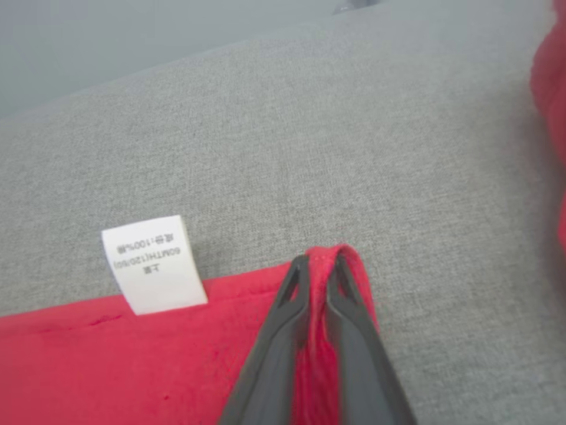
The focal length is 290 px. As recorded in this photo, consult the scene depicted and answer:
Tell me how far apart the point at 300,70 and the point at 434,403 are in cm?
18.0

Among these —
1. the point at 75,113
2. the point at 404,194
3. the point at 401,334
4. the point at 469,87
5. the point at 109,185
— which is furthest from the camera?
the point at 75,113

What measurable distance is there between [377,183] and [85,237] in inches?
5.47

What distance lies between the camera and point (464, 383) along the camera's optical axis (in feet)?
0.250

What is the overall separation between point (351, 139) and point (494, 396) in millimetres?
114

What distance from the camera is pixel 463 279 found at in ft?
0.299

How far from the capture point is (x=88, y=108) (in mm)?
223

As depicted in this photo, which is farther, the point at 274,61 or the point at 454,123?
the point at 274,61

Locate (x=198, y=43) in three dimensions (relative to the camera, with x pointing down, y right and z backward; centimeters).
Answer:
(-27.2, -13.4, -50.6)

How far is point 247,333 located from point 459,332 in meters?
0.069

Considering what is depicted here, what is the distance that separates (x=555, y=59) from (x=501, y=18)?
3.90 inches

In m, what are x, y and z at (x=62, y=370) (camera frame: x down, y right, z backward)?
(0.056, -0.078, -0.105)

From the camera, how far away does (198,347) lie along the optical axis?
9.7 cm

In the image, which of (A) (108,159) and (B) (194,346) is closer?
(B) (194,346)

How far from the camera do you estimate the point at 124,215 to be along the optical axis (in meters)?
0.149

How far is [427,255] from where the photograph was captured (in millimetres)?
99

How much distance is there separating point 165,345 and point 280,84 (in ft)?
0.493

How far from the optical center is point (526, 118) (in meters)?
0.119

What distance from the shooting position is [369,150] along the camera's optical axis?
0.434 ft

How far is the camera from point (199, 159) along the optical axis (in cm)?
15.9

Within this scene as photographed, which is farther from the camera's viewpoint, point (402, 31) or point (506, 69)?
point (402, 31)

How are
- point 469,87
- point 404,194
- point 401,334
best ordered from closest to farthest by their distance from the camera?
point 401,334, point 404,194, point 469,87

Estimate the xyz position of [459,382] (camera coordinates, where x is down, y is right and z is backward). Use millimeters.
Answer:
(50, 52, -77)
